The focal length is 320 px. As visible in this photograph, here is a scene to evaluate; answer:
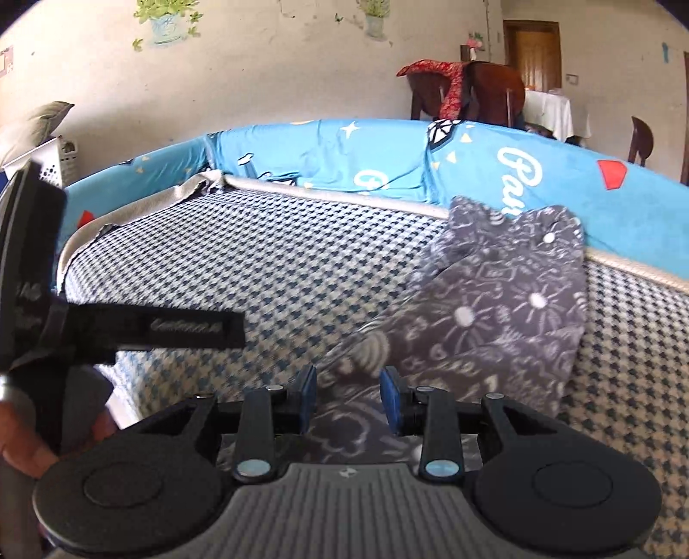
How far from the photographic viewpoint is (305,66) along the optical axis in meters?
1.33

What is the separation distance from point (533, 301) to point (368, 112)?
1797 mm

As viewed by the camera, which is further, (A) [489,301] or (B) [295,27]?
(B) [295,27]

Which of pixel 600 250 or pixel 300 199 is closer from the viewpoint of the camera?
pixel 600 250

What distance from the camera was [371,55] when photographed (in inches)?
59.62

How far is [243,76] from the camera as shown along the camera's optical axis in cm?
118.4

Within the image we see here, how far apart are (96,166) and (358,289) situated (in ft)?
4.33

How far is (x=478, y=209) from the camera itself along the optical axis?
379mm

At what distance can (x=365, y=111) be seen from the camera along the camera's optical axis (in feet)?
5.43

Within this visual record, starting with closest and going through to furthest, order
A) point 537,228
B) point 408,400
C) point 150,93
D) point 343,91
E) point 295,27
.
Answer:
point 408,400, point 537,228, point 150,93, point 295,27, point 343,91

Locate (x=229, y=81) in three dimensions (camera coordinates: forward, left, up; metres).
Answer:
(1.158, 0.539, 1.002)

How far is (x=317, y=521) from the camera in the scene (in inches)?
1.68

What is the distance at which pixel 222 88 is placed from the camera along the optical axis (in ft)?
3.79

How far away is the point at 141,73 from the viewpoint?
890 mm

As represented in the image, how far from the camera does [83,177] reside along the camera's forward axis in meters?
0.93

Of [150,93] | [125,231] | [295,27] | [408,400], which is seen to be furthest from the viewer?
[295,27]

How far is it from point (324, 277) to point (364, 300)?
0.07 metres

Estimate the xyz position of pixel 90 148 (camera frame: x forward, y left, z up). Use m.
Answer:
(0.900, 1.065, 0.622)

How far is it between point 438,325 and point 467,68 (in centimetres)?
161.9

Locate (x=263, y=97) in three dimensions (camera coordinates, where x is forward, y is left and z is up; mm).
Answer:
(1291, 402, 969)

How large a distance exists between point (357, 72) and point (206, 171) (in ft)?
4.04

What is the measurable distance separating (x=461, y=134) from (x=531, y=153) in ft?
0.44

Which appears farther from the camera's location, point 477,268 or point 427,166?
point 427,166
